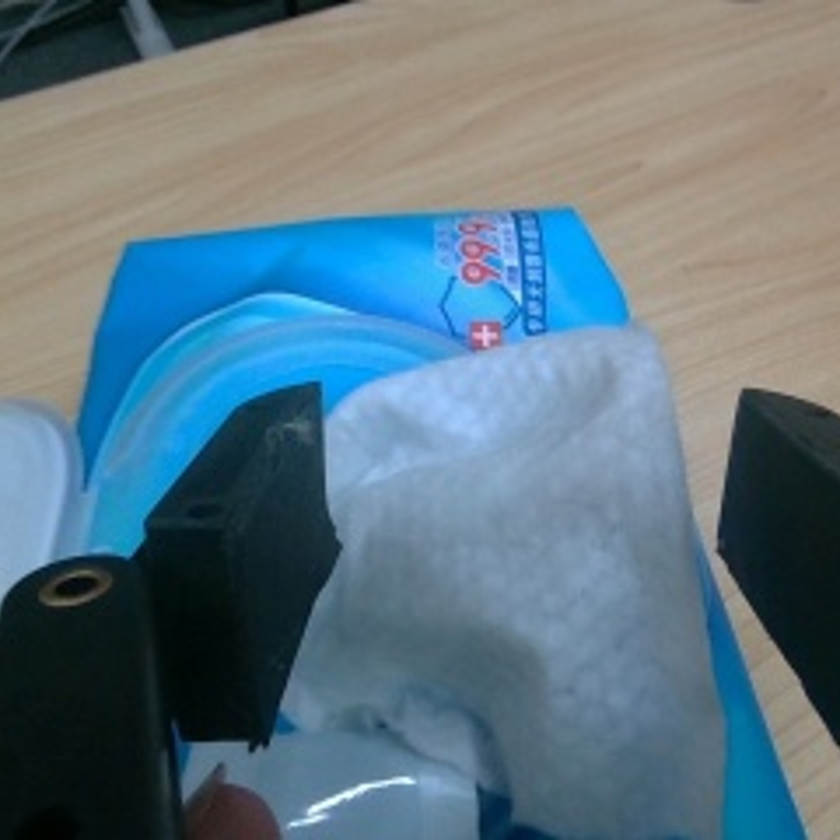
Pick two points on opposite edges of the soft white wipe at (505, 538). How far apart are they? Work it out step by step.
Actual size ≈ 5.9 cm
Edges: (505, 351), (505, 789)
Apparent size = 789 - 351 = 438 px
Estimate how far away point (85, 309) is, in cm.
26.1
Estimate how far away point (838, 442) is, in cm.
8.5
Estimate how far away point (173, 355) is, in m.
0.154
